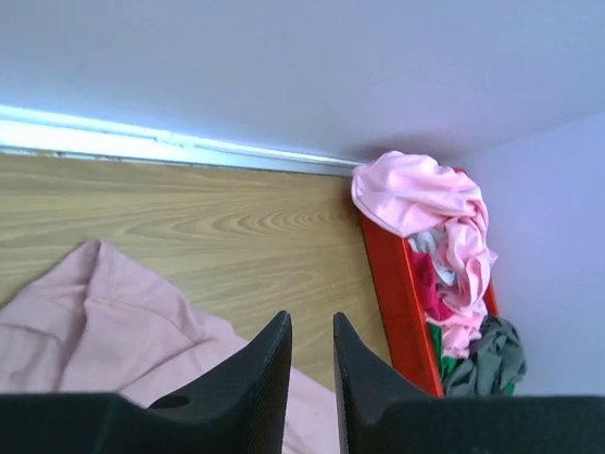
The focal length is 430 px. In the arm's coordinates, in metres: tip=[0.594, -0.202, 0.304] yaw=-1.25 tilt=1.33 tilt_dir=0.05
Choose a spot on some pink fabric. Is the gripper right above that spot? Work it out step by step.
Pink fabric: pixel (101, 325)
Spot straight below the gripper: (58, 368)
Error right in the image ≈ 0.025 m
Error up in the image ≈ 0.038 m
Image right, in the arm's axes = (cos(yaw), sin(yaw)) = (cos(-1.25), sin(-1.25)) = (0.315, -0.949)
Image up, in the arm's axes = (-sin(yaw), cos(yaw)) = (0.949, 0.315)
Move = error right × image right + error up × image up = 0.025 × (0.315, -0.949) + 0.038 × (0.949, 0.315) = (0.044, -0.012) m
Goal = tip + move = (0.594, -0.202) + (0.044, -0.012) = (0.638, -0.214) m
Length of the move = √(0.044² + (-0.012)²) = 0.046 m
Lined up (within 0.02 m)? 0.046 ≥ 0.02, so no
